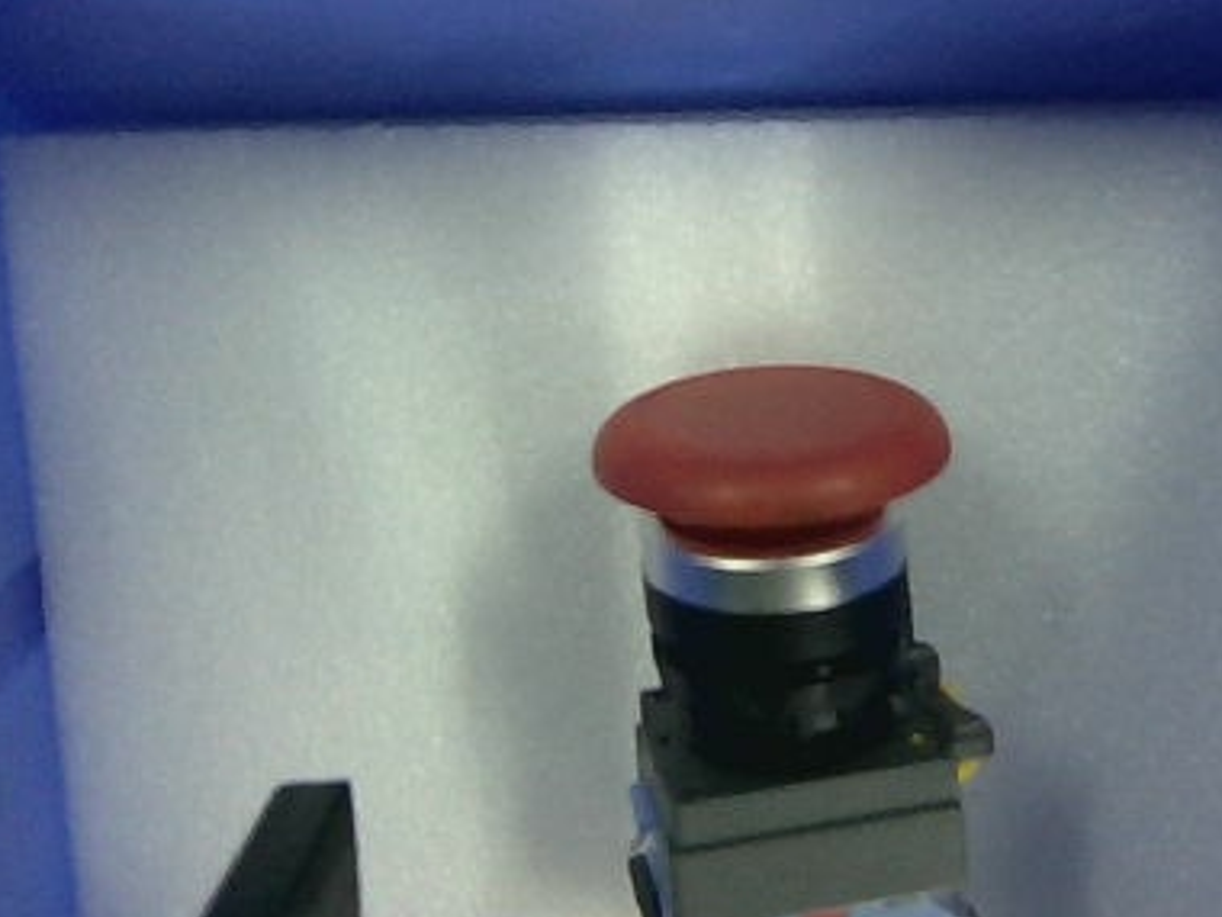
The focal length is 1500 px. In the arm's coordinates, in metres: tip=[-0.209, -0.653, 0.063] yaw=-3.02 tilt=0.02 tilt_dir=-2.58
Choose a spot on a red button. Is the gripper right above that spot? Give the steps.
Red button: pixel (773, 567)
Going straight down, the gripper lands at: (798, 812)
Offset right in the image ≈ -0.002 m
Offset up in the image ≈ 0.026 m
Image right, in the arm's axes = (cos(yaw), sin(yaw)) = (cos(-3.02), sin(-3.02)) = (-0.993, -0.121)
Image up, in the arm's axes = (-sin(yaw), cos(yaw)) = (0.121, -0.993)
Move = offset right × image right + offset up × image up = -0.002 × (-0.993, -0.121) + 0.026 × (0.121, -0.993) = (0.005, -0.026) m
Target = tip + move = (-0.209, -0.653) + (0.005, -0.026) = (-0.204, -0.679) m
Distance to move = √(0.005² + (-0.026)²) = 0.026 m
Lined up (within 0.02 m)? 0.026 ≥ 0.02, so no
